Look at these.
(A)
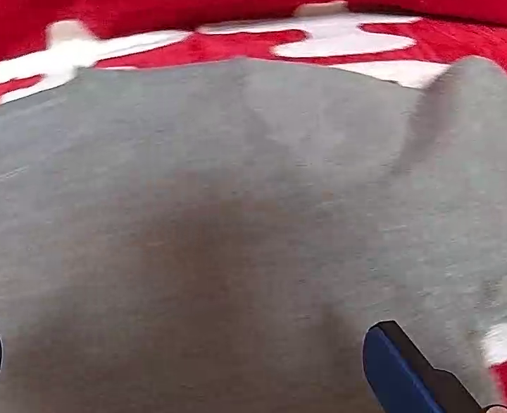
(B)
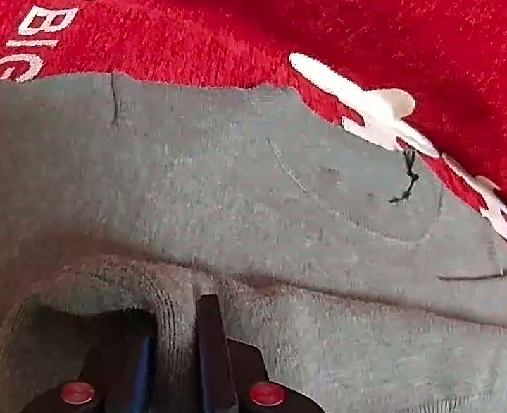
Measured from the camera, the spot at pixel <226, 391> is 8 centimeters away.
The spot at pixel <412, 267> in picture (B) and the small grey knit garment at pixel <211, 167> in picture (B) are 14 centimeters apart.
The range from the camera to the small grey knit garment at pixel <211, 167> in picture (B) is 19 centimeters.
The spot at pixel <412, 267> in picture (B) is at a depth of 25 centimeters.
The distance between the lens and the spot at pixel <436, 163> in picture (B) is 38 centimeters.
